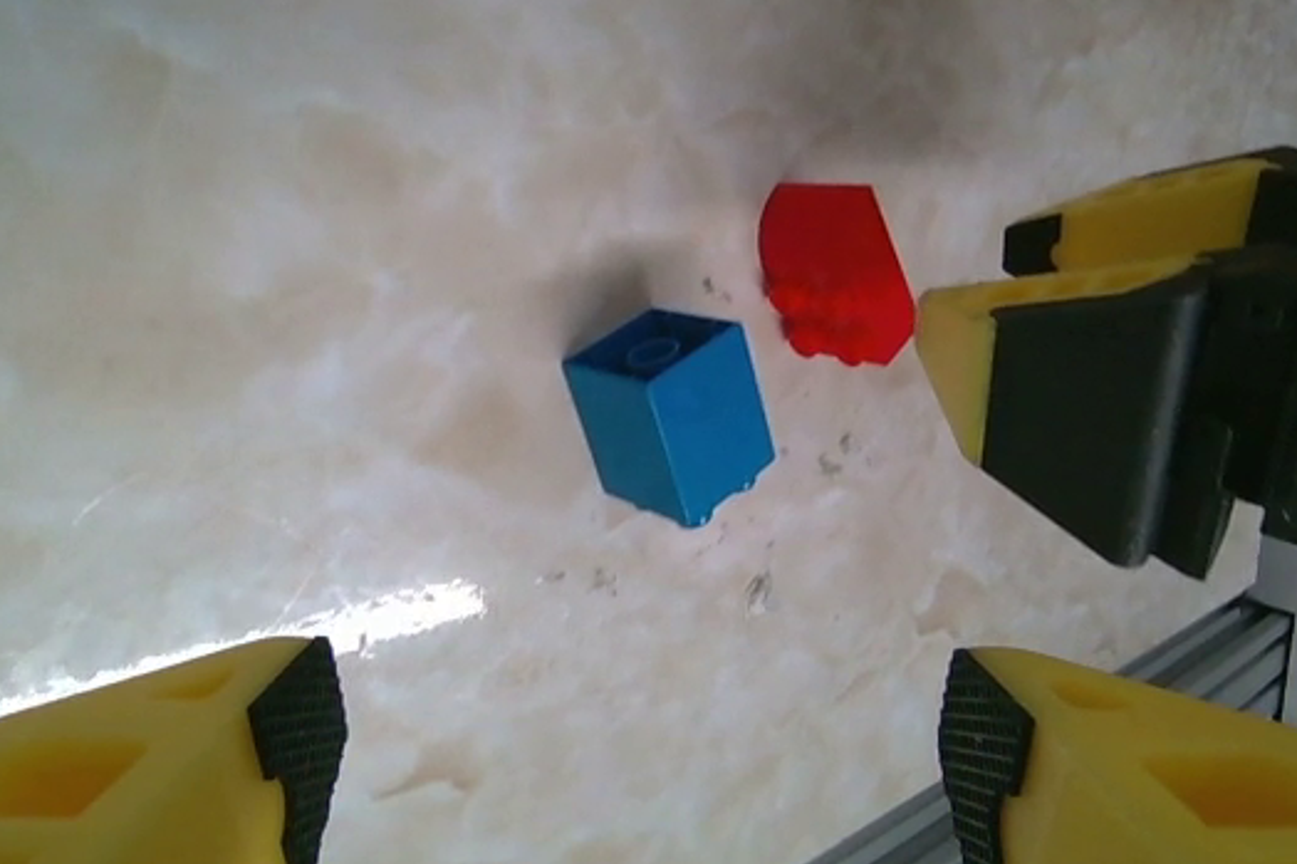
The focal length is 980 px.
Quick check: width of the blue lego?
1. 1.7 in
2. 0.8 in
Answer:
1.
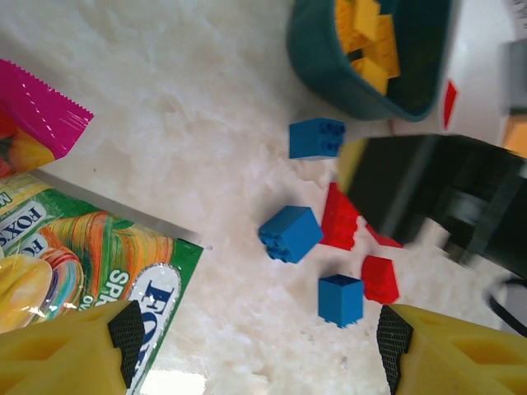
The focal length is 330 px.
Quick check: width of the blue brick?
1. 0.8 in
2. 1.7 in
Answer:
2.
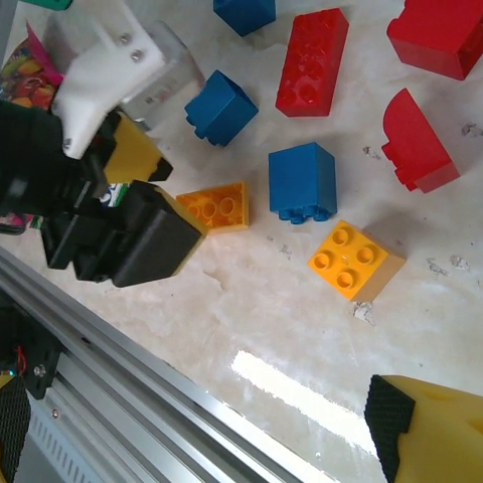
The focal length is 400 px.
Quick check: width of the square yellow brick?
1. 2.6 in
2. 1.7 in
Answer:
2.
